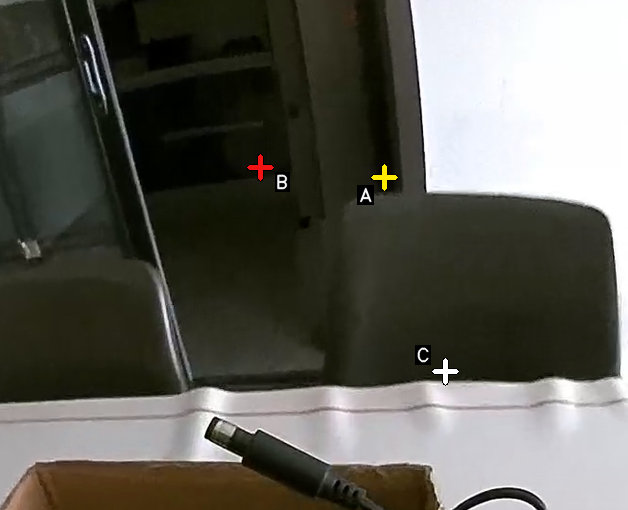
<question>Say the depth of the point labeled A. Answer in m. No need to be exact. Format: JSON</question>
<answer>{"answer_m": 1.6}</answer>
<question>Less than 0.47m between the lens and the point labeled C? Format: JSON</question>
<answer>{"answer": false}</answer>
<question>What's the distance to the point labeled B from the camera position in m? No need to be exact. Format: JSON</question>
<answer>{"answer_m": 3.3}</answer>
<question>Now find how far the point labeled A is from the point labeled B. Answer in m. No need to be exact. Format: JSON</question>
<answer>{"answer_m": 1.8}</answer>
